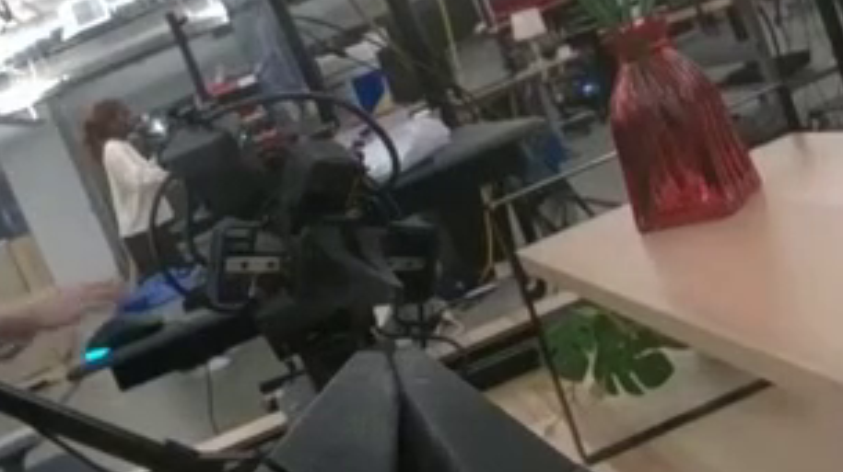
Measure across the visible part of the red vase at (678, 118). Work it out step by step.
True span ≈ 5.4 cm
Edge pixels: (616, 134), (723, 108)
Span in pixels = √((723 − 616)² + (134 − 108)²) = 110 px
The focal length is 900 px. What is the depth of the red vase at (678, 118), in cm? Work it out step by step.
Depth = focal length × true span ÷ span in pixels = 900 × 5.4 ÷ 110 = 44.2 cm
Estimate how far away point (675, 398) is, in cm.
60.0
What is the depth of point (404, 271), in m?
0.71
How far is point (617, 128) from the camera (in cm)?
48.8
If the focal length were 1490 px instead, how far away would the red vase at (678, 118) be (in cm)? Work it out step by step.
Depth = focal length × true span ÷ span in pixels = 1490 × 5.4 ÷ 110 = 73.1 cm
